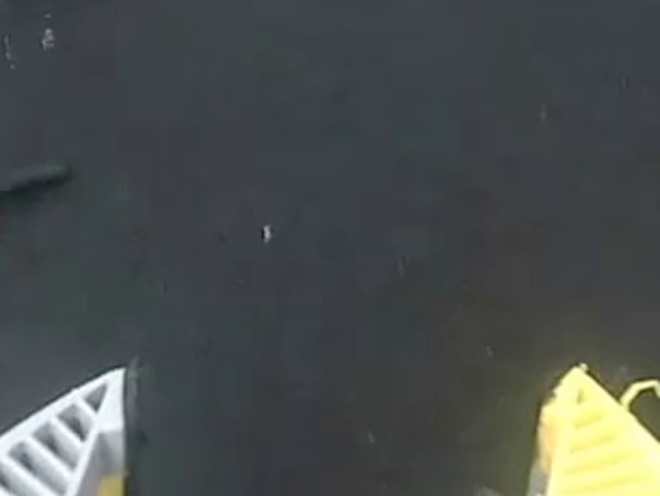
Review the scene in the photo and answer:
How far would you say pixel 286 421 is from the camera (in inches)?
8.02

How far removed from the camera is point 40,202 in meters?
0.23

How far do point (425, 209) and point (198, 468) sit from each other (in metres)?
0.09

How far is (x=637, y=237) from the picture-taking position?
0.803 ft

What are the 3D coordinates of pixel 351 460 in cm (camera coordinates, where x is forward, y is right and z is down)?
(20.1, 0.4, 4.3)

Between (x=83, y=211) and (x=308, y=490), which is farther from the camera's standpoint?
(x=83, y=211)

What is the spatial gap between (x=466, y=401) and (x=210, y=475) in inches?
2.22

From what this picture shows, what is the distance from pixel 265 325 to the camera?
21.5cm

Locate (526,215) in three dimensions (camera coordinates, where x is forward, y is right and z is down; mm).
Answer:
(244, 47, -8)

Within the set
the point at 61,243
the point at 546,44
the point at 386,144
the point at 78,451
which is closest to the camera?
the point at 78,451

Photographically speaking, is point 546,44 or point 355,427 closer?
point 355,427

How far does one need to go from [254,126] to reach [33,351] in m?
0.08

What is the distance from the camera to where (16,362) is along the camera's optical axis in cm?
20.1

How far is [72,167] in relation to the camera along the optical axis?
23.2 centimetres

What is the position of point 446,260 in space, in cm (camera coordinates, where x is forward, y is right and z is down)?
(23.2, 2.7, 0.3)

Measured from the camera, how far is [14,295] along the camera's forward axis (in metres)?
0.21

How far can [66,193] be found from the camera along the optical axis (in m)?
0.23

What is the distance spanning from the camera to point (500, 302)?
0.23 meters

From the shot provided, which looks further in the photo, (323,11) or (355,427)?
(323,11)

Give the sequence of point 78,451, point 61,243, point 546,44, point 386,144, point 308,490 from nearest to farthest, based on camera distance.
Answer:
1. point 78,451
2. point 308,490
3. point 61,243
4. point 386,144
5. point 546,44

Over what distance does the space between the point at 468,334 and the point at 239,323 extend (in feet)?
0.17

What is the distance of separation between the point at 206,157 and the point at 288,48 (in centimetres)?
4.5
